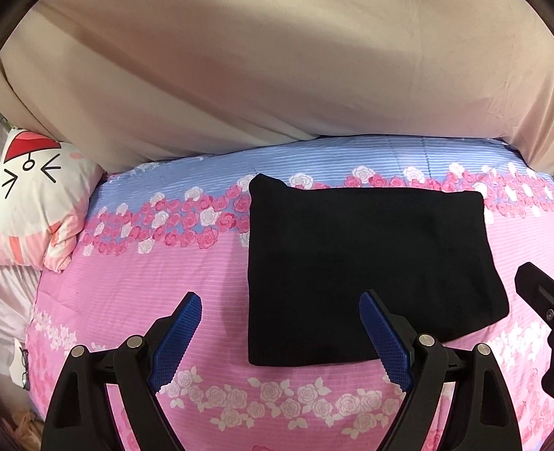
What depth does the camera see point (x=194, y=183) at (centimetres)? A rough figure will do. 41 cm
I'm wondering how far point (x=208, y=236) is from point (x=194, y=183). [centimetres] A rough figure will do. 14 cm
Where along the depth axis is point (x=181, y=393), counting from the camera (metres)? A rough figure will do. 0.20 m
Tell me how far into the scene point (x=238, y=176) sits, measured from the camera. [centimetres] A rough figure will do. 39 cm
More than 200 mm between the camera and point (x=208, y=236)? Yes
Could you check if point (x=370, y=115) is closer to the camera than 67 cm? Yes
